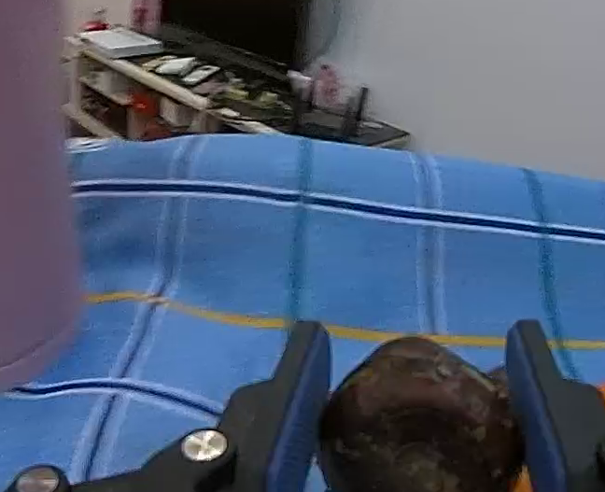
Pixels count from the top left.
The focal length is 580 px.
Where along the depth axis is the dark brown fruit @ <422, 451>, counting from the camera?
3.7 in
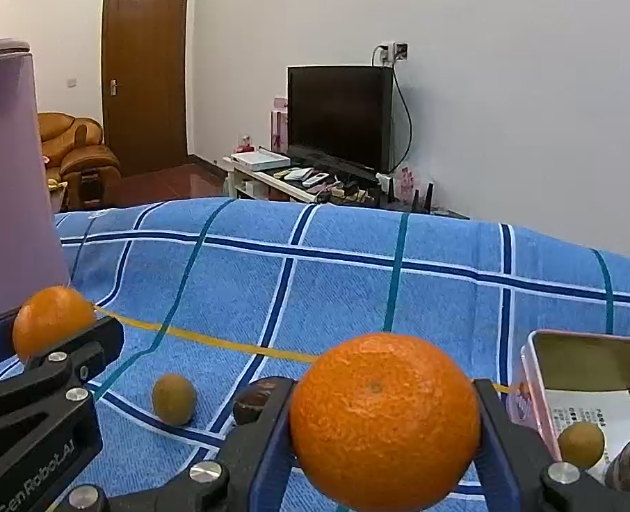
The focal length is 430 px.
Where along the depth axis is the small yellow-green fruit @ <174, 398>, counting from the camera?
8.3 in
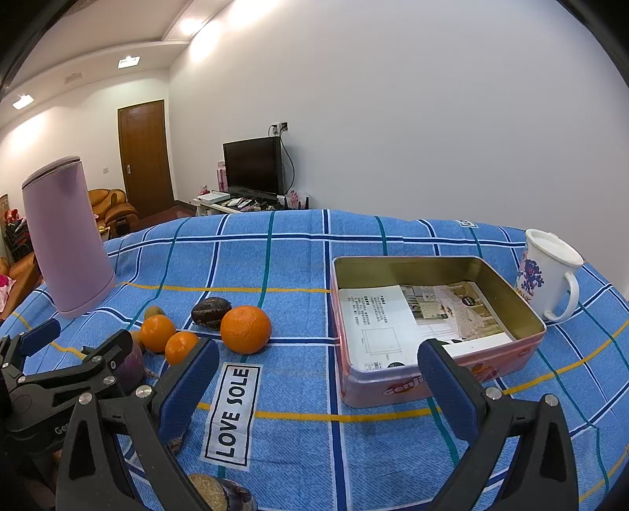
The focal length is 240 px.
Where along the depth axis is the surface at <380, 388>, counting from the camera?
5.7 in
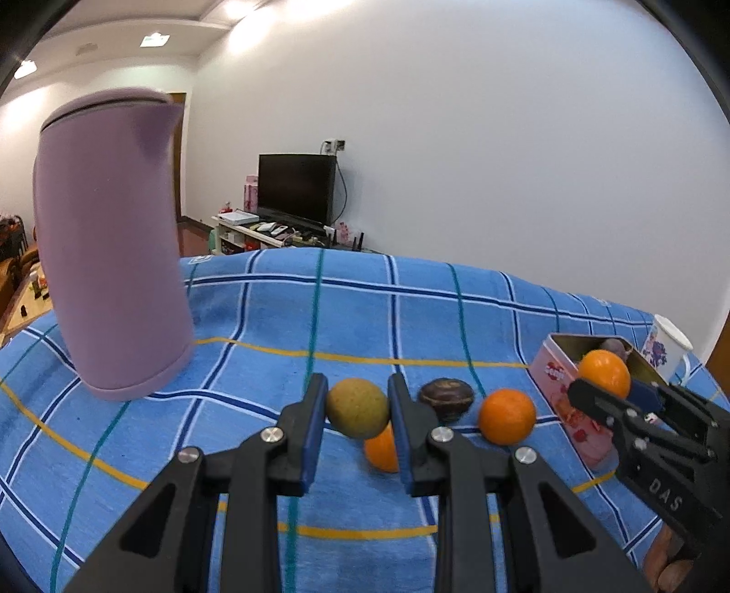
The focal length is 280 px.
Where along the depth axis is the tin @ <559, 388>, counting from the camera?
8.3 in
